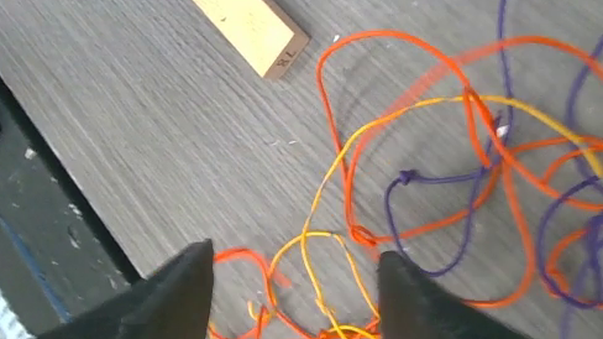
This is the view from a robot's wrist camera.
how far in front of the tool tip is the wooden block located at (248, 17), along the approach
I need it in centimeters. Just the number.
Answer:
12.8
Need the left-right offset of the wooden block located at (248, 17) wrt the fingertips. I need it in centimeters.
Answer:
left 2.2
